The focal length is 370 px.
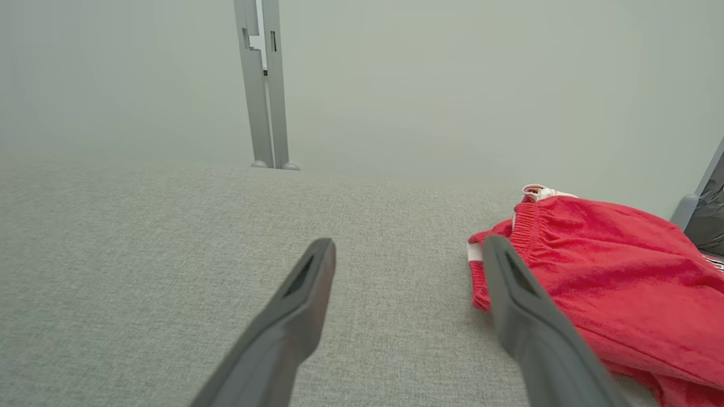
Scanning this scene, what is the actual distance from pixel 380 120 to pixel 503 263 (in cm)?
71.6

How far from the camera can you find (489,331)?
25.1cm

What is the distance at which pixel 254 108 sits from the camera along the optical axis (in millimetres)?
793

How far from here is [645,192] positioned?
0.811 metres

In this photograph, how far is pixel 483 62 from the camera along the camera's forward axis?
71.1 centimetres

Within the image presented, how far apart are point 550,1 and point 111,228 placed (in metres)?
0.753

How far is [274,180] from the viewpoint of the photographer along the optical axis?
457 mm

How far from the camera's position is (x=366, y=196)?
0.424 meters

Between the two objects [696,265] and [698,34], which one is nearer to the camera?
[696,265]

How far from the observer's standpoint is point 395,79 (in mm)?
740

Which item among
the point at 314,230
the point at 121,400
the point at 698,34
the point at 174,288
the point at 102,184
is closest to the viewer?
the point at 121,400

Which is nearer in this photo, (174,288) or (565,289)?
(565,289)

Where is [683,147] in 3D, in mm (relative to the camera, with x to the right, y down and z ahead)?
(711, -127, 753)

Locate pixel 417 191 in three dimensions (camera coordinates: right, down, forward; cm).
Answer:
(6.8, -1.4, 44.5)

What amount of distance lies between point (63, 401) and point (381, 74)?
676mm

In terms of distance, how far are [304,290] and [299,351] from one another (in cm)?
1.4

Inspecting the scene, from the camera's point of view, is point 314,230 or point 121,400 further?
point 314,230

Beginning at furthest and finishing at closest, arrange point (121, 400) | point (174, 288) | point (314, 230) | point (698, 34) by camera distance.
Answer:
point (698, 34) > point (314, 230) > point (174, 288) > point (121, 400)

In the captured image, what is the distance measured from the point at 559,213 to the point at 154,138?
0.837 metres

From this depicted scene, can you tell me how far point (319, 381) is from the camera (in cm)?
21.6

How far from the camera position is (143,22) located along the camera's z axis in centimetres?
73.1

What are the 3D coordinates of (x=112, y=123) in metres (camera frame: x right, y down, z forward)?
(-0.531, -0.169, 0.833)

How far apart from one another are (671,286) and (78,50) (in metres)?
0.998
